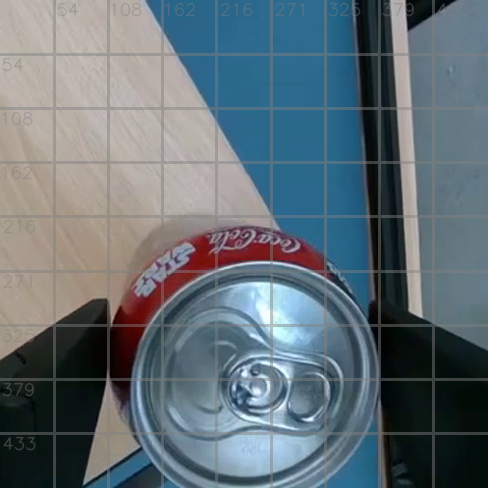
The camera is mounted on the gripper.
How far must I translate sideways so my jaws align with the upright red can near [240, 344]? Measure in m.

0.002 meters left

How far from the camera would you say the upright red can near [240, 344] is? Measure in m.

approximately 0.089 meters

